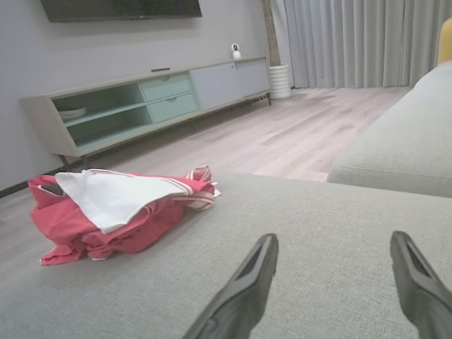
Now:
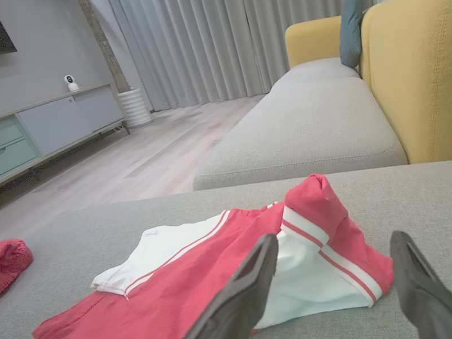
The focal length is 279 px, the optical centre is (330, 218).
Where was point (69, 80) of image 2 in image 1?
[235, 48]
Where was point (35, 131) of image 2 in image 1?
[201, 88]
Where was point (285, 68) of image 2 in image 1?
[430, 62]
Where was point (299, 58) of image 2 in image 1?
[451, 53]
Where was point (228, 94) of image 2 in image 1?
[364, 82]
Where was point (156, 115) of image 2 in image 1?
[295, 91]
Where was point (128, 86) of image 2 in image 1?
[279, 61]
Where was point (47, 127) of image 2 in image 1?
[210, 86]
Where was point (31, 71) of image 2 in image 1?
[208, 36]
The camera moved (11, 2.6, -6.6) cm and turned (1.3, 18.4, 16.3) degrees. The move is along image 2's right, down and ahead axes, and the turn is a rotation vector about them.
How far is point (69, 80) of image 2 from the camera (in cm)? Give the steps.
In image 1: (235, 48)
Lens distortion: too large to triangulate
Depth by eye ≈ 249.5 cm
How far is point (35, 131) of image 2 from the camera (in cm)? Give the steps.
In image 1: (201, 88)
Lens distortion: too large to triangulate
Depth by eye ≈ 190.7 cm
